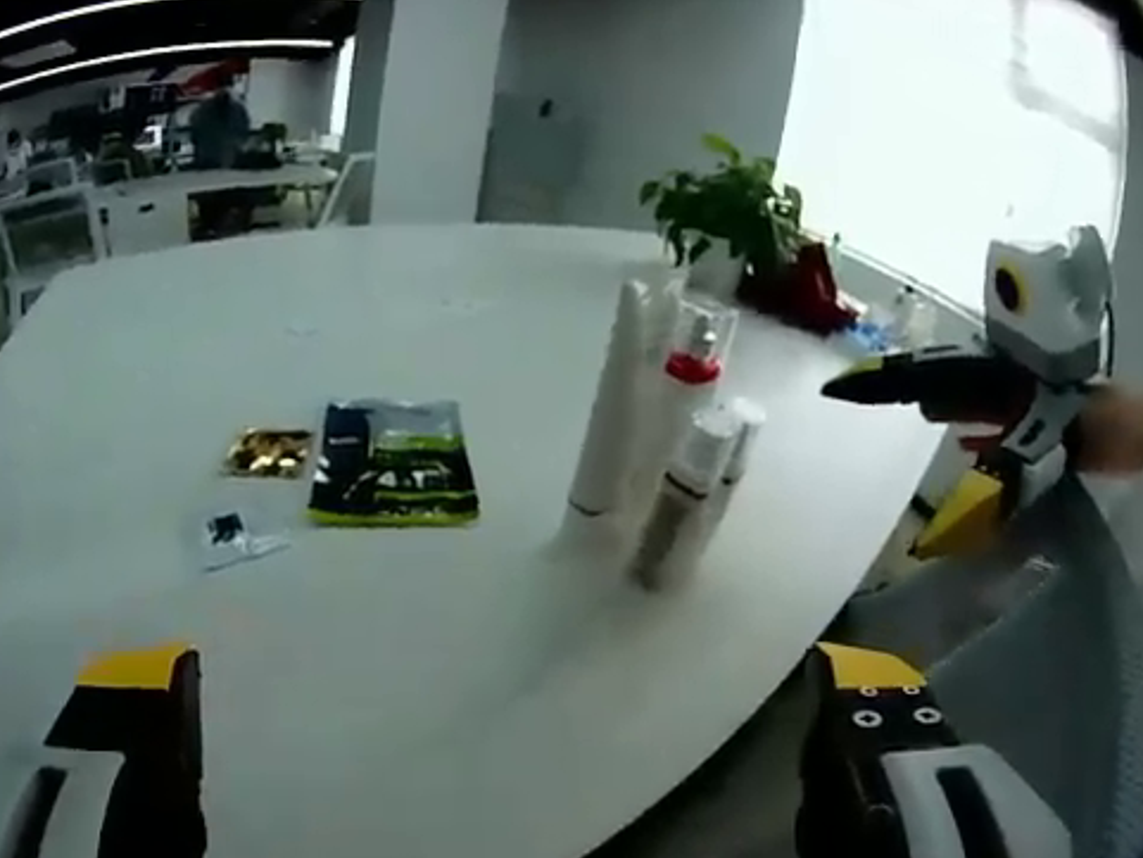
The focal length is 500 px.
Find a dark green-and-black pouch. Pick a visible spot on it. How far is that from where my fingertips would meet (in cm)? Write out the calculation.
Where the fingertips would meet: at (492, 622), depth ≈ 12.4 cm
Dark green-and-black pouch: at (390, 462), depth ≈ 37.7 cm
Ahead = object depth - fingertip depth = 37.7 - 12.4 = 25.3 cm
Right of the fingertips ≈ -8.2 cm
Down from the fingertips ≈ -2.4 cm
Total distance = √(ahead² + right² + down²) = √(25.3² + (-8.2)² + (-2.4)²) = 26.7 cm
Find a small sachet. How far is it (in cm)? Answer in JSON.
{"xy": [234, 540], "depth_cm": 28.9}
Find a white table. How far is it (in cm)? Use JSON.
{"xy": [424, 666], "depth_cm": 24.1}
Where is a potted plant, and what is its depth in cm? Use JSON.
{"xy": [728, 212], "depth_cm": 87.7}
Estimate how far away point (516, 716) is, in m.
0.223
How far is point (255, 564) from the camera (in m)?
0.277
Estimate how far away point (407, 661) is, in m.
0.242
